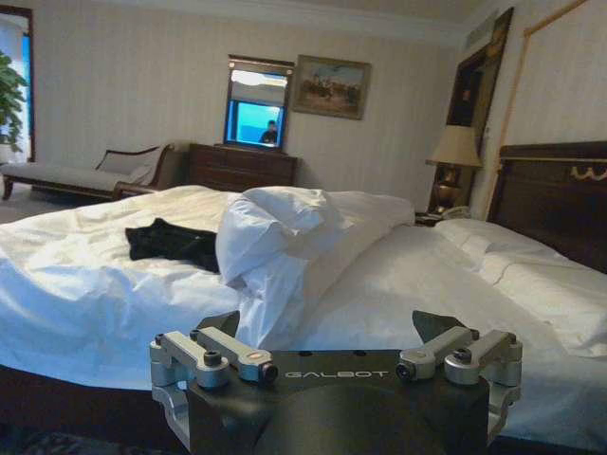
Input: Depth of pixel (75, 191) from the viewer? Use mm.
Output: 3913mm.
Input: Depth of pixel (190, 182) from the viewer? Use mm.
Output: 3948mm.
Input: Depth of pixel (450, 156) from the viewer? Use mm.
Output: 2854mm.
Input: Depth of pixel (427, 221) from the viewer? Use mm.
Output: 2684mm.
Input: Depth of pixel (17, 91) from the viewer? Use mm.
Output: 4538mm.
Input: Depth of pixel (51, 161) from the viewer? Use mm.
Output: 4478mm.
